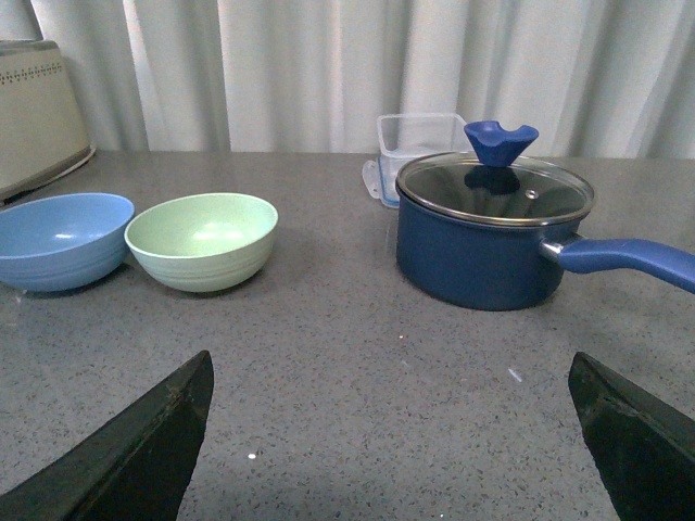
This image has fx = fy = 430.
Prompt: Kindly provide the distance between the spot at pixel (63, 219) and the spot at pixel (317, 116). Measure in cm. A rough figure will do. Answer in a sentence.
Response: distance from the spot at pixel (63, 219) to the spot at pixel (317, 116) is roughly 45 cm

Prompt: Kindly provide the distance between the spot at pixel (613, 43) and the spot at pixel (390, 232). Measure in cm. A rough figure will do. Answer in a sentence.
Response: distance from the spot at pixel (613, 43) to the spot at pixel (390, 232) is roughly 54 cm

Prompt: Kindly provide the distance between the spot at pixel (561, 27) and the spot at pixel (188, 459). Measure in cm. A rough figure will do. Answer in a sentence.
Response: distance from the spot at pixel (561, 27) to the spot at pixel (188, 459) is roughly 77 cm

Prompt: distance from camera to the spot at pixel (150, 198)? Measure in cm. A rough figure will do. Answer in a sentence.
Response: In this image, the depth of the spot at pixel (150, 198) is roughly 59 cm.

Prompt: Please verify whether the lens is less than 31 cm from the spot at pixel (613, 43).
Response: No.

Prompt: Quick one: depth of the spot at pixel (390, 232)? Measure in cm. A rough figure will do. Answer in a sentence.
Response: The estimated depth of the spot at pixel (390, 232) from the camera is 50 cm.

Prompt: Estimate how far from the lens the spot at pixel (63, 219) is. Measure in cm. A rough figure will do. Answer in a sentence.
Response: Measured from the camera, the spot at pixel (63, 219) is 44 cm away.

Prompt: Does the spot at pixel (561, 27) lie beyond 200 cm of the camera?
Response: No.

